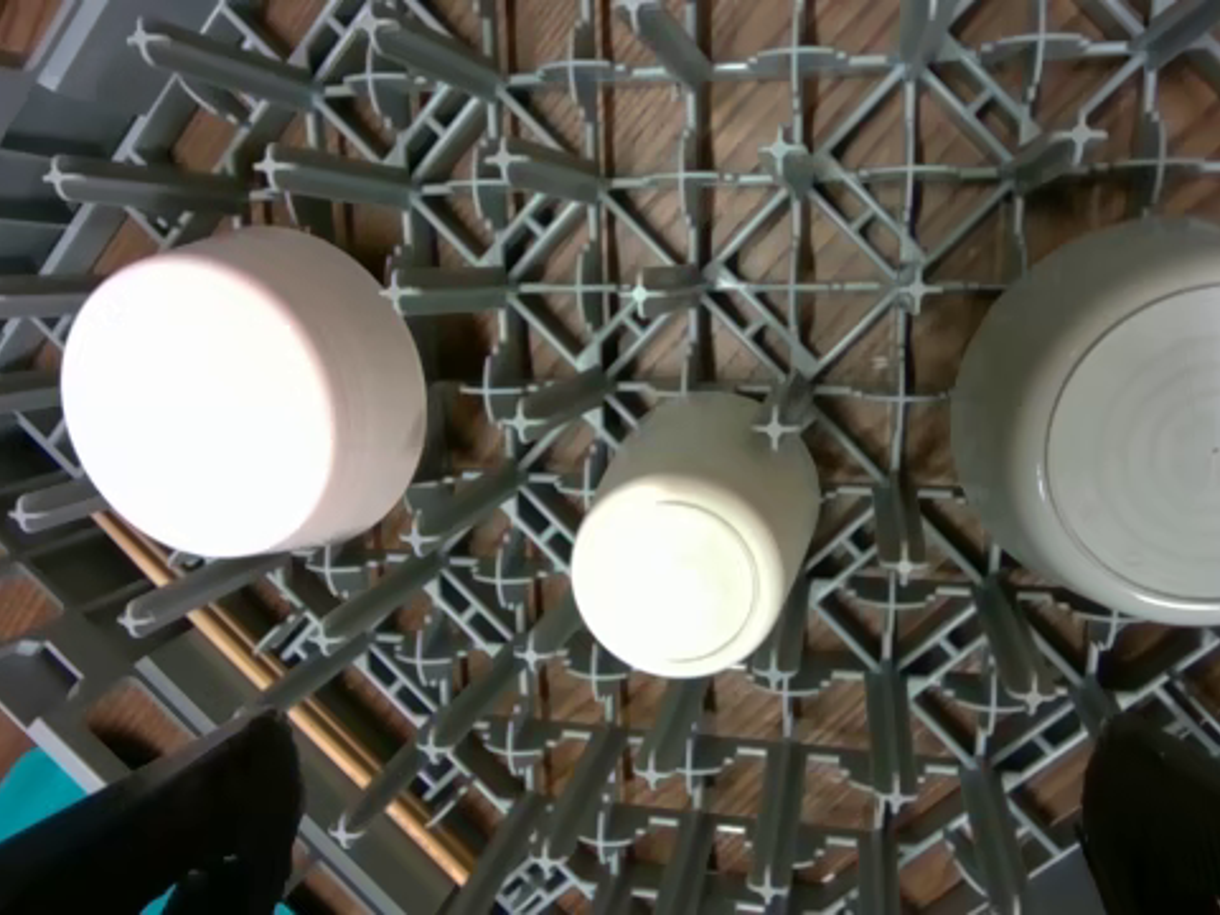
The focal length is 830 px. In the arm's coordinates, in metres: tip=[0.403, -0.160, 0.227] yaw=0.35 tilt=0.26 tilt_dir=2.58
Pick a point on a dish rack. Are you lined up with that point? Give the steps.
Dish rack: pixel (901, 153)
Going straight down, the gripper lands at: (774, 471)
Error right in the image ≈ 0.036 m
Error up in the image ≈ 0.095 m
Image right, in the arm's axes = (cos(yaw), sin(yaw)) = (cos(0.35), sin(0.35)) = (0.939, 0.343)
Image up, in the arm's axes = (-sin(yaw), cos(yaw)) = (-0.343, 0.939)
Move = error right × image right + error up × image up = 0.036 × (0.939, 0.343) + 0.095 × (-0.343, 0.939) = (0.001, 0.102) m
New position = tip + move = (0.403, -0.160) + (0.001, 0.102) = (0.404, -0.058) m
Length of the move = √(0.001² + 0.102²) = 0.102 m
Lined up (within 0.02 m)? 0.102 ≥ 0.02, so no
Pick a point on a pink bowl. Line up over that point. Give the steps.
Pink bowl: pixel (240, 395)
Going straight down, the gripper lands at: (774, 471)
Error right in the image ≈ -0.165 m
Error up in the image ≈ 0.017 m
Image right, in the arm's axes = (cos(yaw), sin(yaw)) = (cos(0.35), sin(0.35)) = (0.939, 0.343)
Image up, in the arm's axes = (-sin(yaw), cos(yaw)) = (-0.343, 0.939)
Move = error right × image right + error up × image up = -0.165 × (0.939, 0.343) + 0.017 × (-0.343, 0.939) = (-0.161, -0.041) m
New position = tip + move = (0.403, -0.160) + (-0.161, -0.041) = (0.242, -0.201) m
Length of the move = √((-0.161)² + (-0.041)²) = 0.166 m
Lined up to begin with (within 0.02 m)? 0.166 ≥ 0.02, so no
